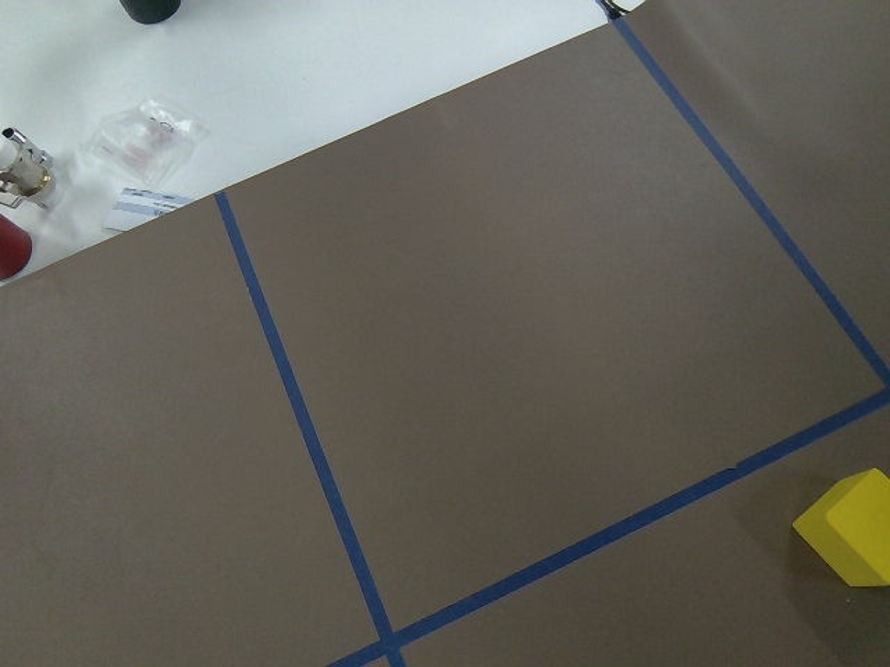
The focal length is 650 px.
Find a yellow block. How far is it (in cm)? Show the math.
Position in the image: (844, 527)
Edges: (841, 481), (841, 575)
Span in the image = 575 - 481 = 94 px
Physical span ≈ 6.1 cm
Depth = focal length * physical span / span in the image = 650 * 6.1 / 94 = 42.2 cm
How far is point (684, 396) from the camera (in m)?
0.477
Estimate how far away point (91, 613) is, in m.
0.462
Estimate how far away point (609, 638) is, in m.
0.428
